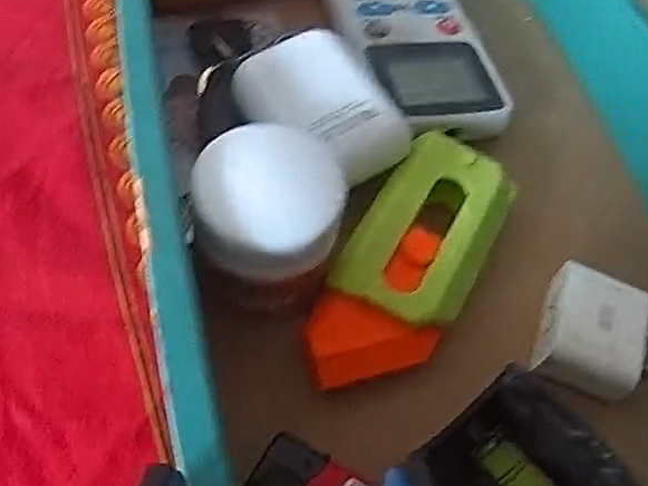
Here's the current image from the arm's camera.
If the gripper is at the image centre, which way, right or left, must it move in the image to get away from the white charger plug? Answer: left
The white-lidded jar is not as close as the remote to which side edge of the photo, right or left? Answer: right
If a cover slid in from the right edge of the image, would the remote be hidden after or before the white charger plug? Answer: after
